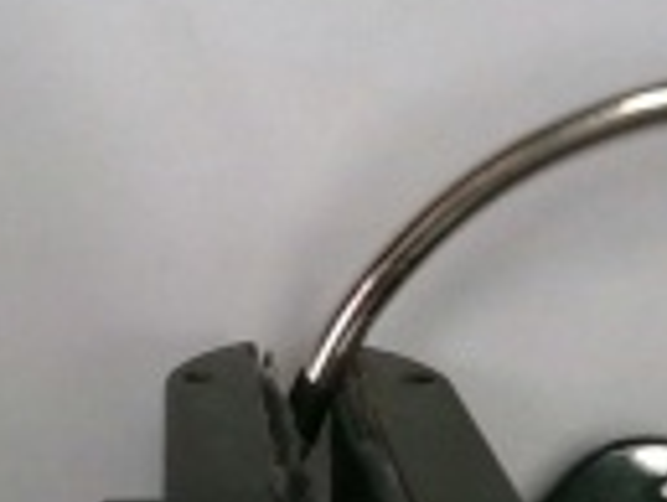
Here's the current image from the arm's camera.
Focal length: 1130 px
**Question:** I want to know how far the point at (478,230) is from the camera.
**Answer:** 4.6 inches

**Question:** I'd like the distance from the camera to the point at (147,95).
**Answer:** 4.6 inches

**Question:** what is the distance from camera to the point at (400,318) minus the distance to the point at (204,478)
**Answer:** 1.5 inches

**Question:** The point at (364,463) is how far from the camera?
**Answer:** 3.3 inches

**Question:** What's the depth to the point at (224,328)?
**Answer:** 4.5 inches

